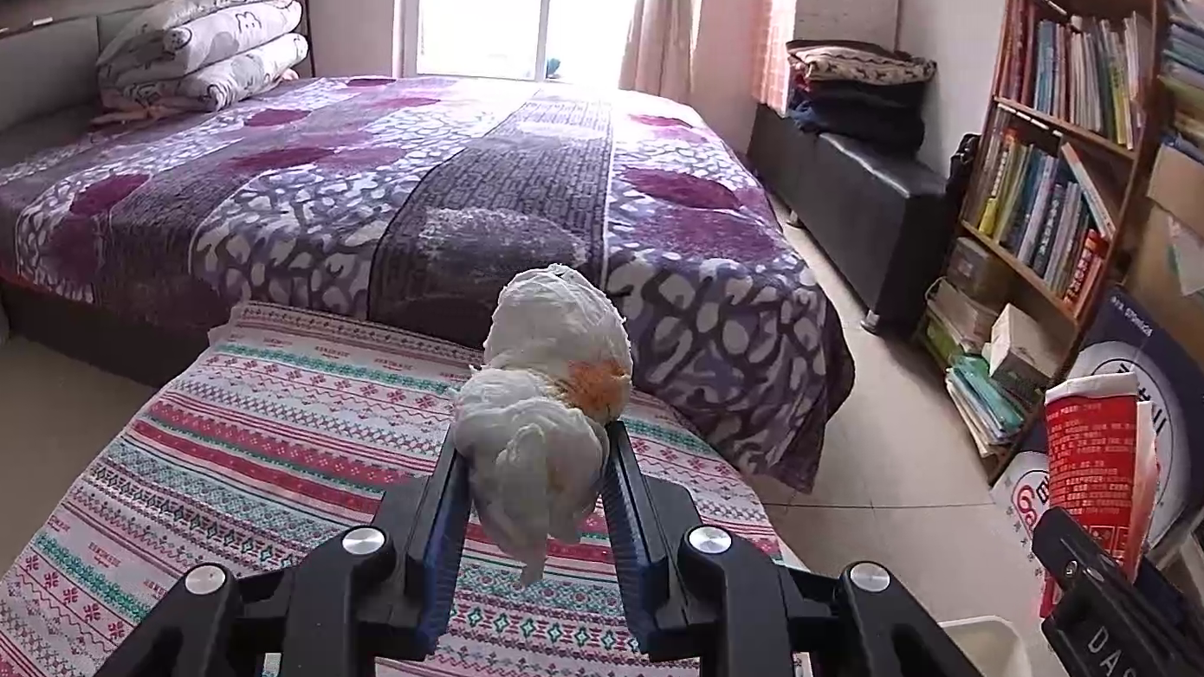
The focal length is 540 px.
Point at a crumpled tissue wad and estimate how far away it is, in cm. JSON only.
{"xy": [548, 394], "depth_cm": 10.3}
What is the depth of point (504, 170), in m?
0.791
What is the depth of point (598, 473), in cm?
9.6
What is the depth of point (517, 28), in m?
2.332
